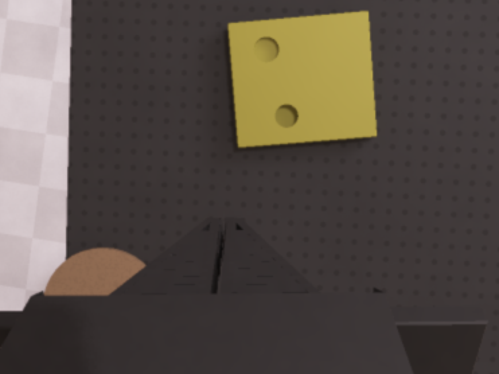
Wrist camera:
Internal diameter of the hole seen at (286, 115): 1.7 cm
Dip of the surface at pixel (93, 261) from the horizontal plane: 0 degrees
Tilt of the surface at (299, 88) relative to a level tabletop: 0 degrees
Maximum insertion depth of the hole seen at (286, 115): 0.8 cm
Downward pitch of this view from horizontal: 84 degrees
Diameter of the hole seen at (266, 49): 1.9 cm
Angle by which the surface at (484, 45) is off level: 0 degrees
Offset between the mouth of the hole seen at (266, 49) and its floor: 0.5 cm
